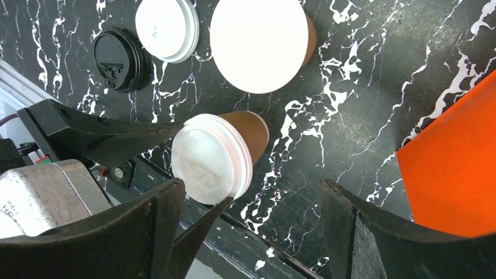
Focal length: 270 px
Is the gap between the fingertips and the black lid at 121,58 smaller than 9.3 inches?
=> No.
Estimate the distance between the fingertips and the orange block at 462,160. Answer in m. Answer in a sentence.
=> The orange block at 462,160 is located 0.146 metres from the end effector's fingertips.
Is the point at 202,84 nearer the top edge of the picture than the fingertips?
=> Yes.
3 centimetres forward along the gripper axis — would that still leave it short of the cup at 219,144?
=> Yes.
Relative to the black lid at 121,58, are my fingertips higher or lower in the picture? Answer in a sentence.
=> In the picture, the fingertips appear lower than the black lid at 121,58.
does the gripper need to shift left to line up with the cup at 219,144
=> Yes.
